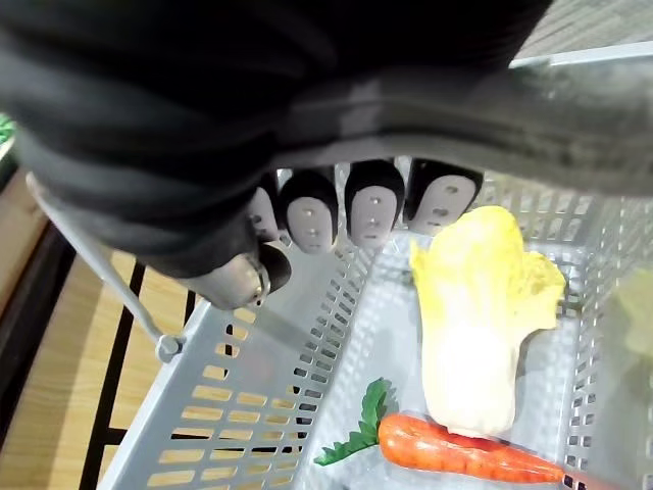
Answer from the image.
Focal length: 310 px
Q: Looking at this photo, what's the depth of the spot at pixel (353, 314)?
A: Roughly 30.6 cm.
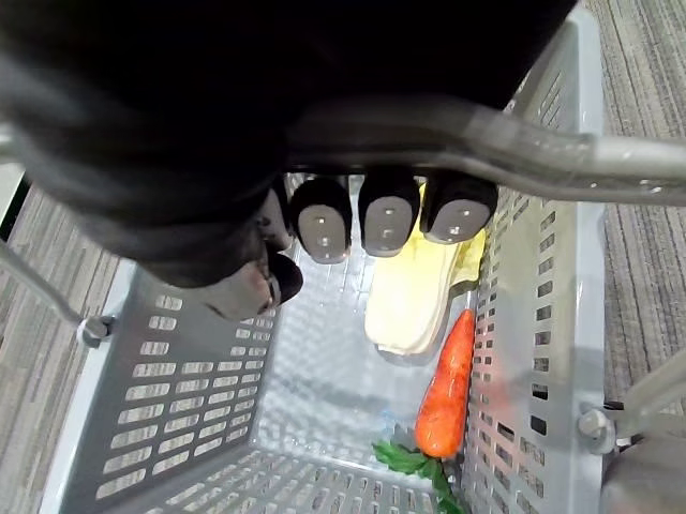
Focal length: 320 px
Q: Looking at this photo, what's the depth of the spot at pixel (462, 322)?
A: Roughly 34.6 cm.
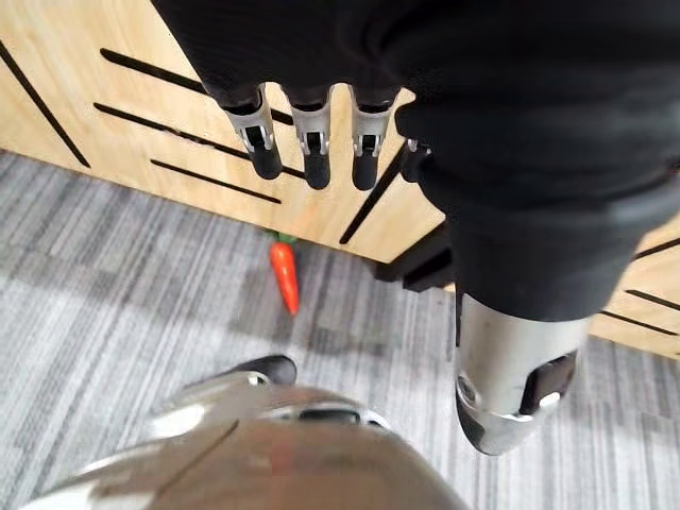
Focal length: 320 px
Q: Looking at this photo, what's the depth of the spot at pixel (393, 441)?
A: Roughly 20.1 cm.
